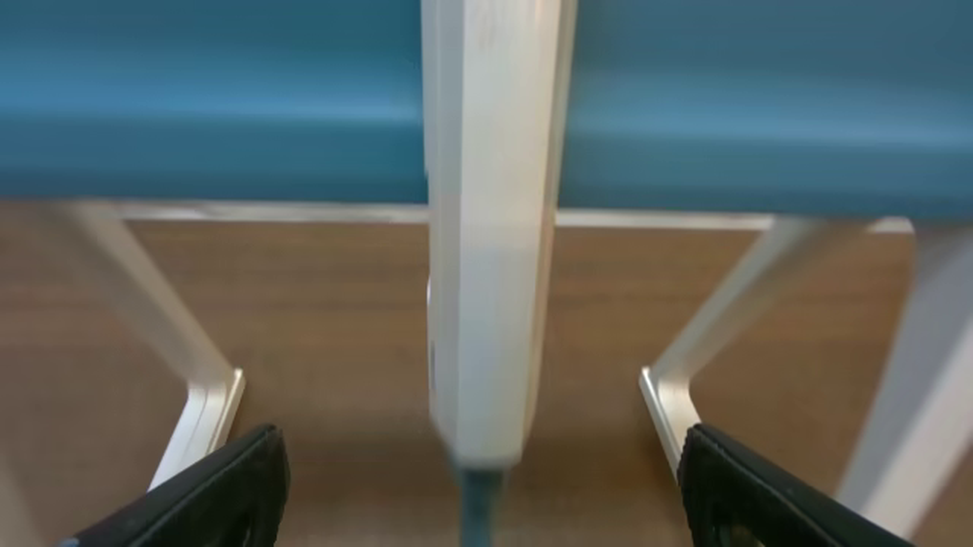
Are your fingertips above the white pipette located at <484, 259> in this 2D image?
no

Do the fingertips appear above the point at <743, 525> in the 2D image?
yes

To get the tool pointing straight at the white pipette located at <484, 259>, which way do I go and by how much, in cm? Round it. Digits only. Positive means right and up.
0, 3

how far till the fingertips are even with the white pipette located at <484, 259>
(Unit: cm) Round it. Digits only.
2

